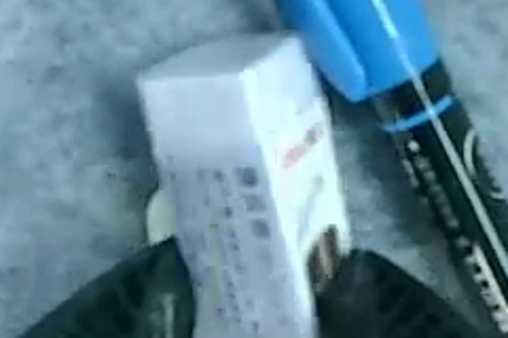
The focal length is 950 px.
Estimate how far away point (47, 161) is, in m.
0.122
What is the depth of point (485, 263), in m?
0.118
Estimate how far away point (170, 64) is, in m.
0.111
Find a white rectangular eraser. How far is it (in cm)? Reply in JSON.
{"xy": [238, 113], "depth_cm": 10.1}
